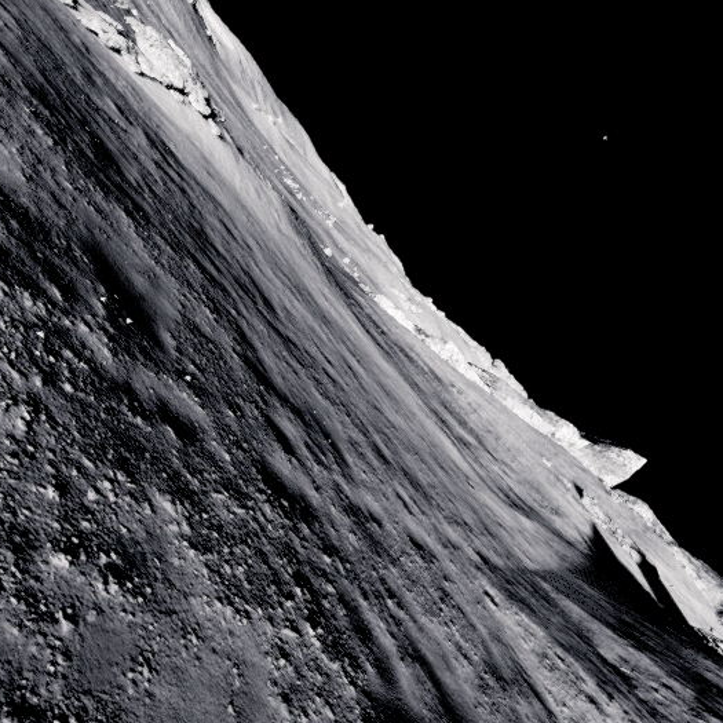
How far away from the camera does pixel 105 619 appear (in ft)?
6.64

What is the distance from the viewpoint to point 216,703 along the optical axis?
2285mm

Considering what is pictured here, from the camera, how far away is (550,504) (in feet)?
92.3

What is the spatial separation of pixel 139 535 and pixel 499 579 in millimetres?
10265

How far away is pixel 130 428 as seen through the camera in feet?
9.83

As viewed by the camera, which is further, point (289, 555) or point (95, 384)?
point (289, 555)

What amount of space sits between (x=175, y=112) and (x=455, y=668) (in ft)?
59.4

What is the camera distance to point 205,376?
4.61 metres

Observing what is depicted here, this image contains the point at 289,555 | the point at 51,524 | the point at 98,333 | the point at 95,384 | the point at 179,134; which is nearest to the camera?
the point at 51,524

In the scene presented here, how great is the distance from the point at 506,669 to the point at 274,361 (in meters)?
6.35

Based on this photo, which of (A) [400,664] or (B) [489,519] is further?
(B) [489,519]

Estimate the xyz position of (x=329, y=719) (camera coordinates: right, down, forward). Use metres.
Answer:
(-0.21, 2.38, 3.00)

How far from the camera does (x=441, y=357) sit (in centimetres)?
3798

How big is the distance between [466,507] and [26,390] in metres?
12.5

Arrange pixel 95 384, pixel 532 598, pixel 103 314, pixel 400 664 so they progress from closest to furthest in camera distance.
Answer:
pixel 95 384, pixel 103 314, pixel 400 664, pixel 532 598

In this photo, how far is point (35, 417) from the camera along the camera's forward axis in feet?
7.71

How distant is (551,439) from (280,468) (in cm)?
4588

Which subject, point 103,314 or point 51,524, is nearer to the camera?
point 51,524

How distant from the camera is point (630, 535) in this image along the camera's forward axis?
36239mm

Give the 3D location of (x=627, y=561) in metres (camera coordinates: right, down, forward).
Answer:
(18.04, 13.52, 30.69)

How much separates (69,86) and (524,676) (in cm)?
1317

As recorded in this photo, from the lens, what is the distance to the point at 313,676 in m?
3.12

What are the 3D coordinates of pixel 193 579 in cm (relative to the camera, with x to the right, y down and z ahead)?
(-101, 130, 267)
